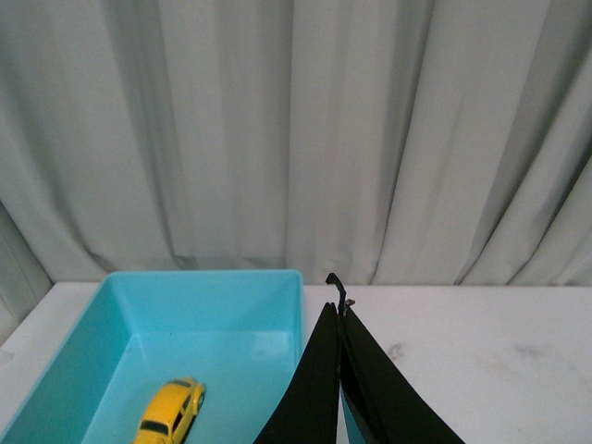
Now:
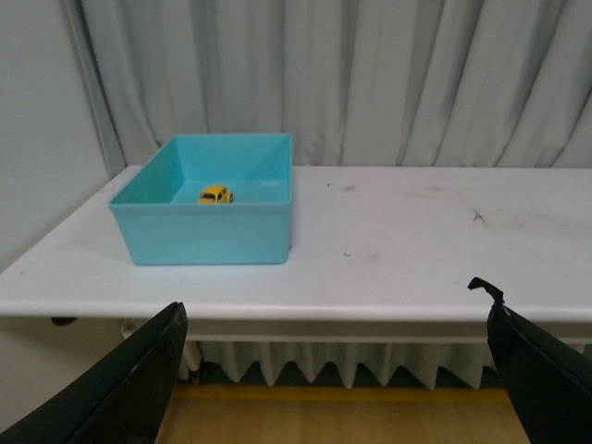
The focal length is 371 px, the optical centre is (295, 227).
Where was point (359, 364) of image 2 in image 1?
hidden
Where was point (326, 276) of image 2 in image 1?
hidden
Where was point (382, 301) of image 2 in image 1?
hidden
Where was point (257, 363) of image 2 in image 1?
hidden
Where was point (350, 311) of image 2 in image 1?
hidden
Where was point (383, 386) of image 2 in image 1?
hidden
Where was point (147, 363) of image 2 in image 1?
on the gripper
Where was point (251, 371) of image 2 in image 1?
hidden
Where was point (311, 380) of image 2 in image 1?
hidden
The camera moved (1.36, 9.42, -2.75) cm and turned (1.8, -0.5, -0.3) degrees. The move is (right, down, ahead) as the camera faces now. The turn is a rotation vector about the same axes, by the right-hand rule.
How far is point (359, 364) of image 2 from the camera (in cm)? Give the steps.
Match in image 1: hidden, so can't triangulate
Estimated depth ≈ 100.5 cm
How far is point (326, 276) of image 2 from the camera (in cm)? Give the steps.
Match in image 1: hidden, so can't triangulate
Estimated depth ≈ 51.5 cm
